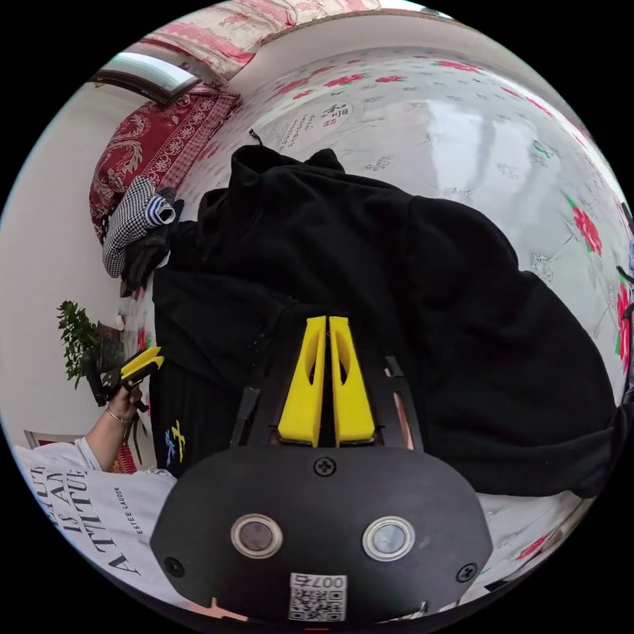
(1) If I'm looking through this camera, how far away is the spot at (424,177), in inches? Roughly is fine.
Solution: 8
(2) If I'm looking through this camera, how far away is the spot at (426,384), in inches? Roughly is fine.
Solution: 6
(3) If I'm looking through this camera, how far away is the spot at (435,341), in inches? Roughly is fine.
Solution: 6
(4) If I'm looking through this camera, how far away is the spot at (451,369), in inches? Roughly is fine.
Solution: 6
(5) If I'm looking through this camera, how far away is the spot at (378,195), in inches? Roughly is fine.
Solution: 8
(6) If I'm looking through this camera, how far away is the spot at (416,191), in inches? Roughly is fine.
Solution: 8
